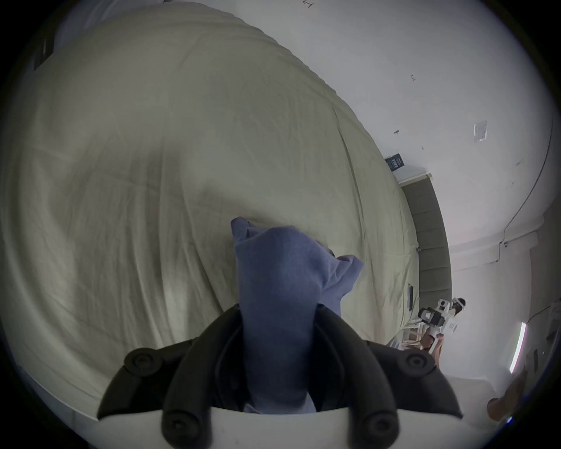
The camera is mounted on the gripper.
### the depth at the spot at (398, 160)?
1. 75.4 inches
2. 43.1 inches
2.

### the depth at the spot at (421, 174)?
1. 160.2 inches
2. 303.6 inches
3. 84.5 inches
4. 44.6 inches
4.

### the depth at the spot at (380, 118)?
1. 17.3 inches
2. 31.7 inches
2.

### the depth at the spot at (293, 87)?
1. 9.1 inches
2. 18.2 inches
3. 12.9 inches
3.

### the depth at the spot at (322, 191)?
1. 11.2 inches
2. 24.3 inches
1.

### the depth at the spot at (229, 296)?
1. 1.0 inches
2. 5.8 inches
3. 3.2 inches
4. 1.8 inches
2.

